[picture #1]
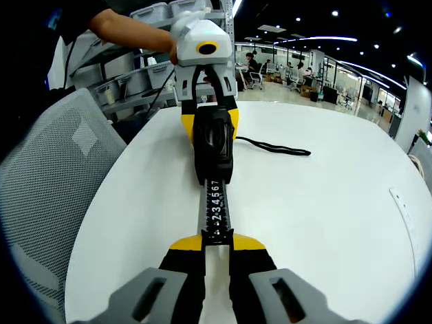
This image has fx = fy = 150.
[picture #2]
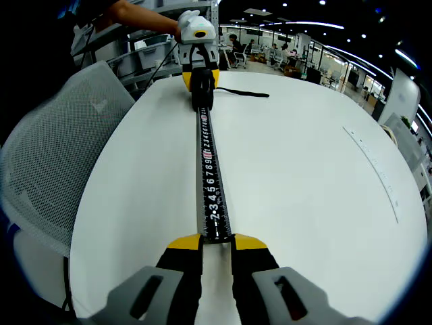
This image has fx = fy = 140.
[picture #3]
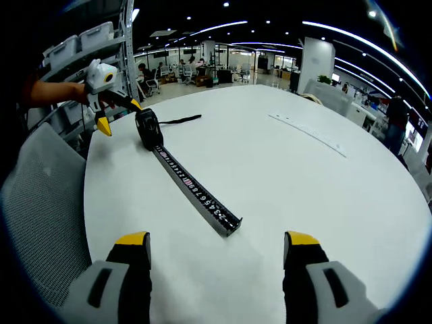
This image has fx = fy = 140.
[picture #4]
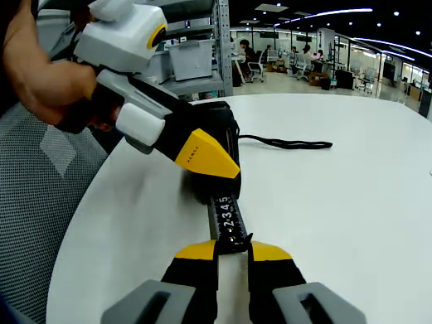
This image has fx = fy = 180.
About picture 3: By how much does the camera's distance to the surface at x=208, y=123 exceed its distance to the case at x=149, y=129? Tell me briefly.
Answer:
By about 11.9 cm.
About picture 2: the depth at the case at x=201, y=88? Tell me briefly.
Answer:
Maybe 24.7 cm.
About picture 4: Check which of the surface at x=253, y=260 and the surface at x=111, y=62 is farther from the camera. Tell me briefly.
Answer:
The surface at x=111, y=62, by depth.
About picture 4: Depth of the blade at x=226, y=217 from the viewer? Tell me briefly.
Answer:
About 13.6 cm from the camera.
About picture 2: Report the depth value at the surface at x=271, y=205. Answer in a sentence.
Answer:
The camera is 14.7 cm from the surface at x=271, y=205.
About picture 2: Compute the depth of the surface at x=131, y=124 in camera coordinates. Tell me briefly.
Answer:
Depth: 26.3 cm.
